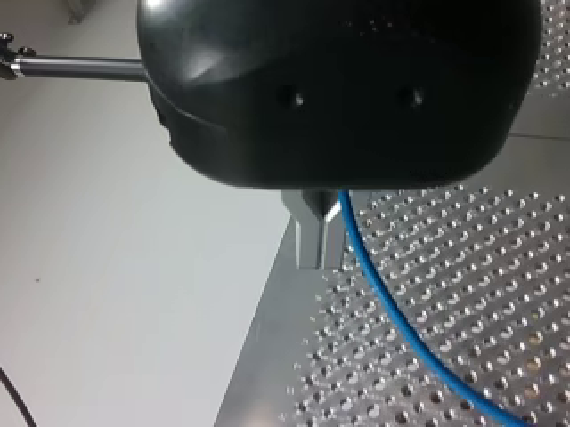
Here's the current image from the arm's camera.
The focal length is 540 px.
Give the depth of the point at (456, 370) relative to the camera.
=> Estimated at 38.6 centimetres.
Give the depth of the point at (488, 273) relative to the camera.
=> Estimated at 42.6 centimetres.
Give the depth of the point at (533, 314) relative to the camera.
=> Estimated at 40.4 centimetres.
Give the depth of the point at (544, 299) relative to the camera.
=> Estimated at 40.4 centimetres.
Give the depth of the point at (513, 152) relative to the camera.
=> Estimated at 49.3 centimetres.
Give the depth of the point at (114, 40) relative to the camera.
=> Estimated at 202.3 centimetres.
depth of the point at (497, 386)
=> Around 37.8 centimetres.
